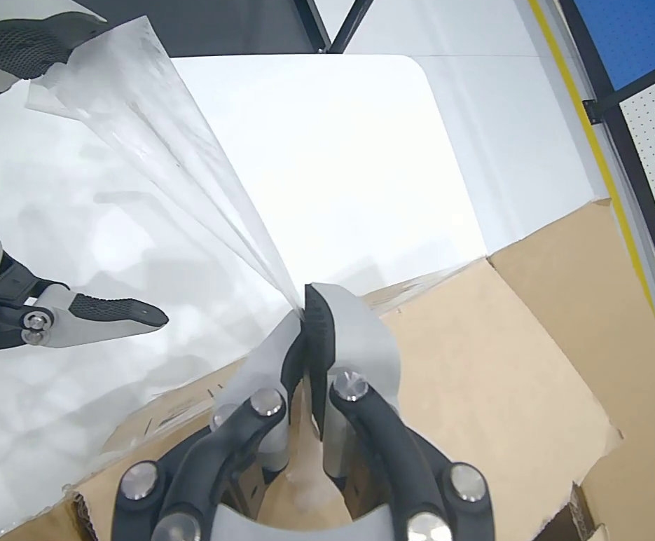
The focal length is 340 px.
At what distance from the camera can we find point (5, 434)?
21.7cm

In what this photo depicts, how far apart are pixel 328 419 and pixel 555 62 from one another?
237.6 cm

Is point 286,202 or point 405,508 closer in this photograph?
point 405,508

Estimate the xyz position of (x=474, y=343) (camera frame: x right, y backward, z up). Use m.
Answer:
(0.080, -0.185, -0.043)

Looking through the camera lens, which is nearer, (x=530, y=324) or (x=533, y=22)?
(x=530, y=324)

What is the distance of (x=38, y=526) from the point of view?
0.098 metres

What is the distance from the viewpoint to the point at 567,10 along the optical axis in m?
1.806

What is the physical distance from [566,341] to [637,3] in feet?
7.485

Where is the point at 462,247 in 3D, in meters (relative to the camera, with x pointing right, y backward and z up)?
(0.162, -0.419, 0.023)

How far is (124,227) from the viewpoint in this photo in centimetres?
27.6

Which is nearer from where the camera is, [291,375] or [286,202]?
[291,375]

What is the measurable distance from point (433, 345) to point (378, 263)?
0.197m

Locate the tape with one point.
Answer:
[174,154]

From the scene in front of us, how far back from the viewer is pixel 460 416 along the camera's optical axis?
16.8cm

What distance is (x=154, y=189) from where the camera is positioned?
0.291m

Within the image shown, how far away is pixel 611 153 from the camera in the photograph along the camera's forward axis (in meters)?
1.834

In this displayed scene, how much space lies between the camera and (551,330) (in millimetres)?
211

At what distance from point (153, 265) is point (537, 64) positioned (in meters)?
2.126
